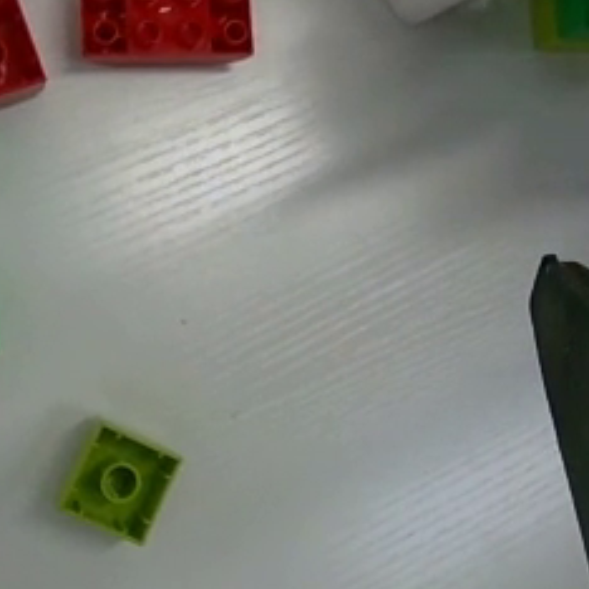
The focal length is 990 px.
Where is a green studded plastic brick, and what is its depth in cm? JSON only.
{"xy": [117, 487], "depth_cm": 33.6}
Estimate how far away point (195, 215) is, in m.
0.372
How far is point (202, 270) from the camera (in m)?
0.370
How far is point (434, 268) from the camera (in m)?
0.398
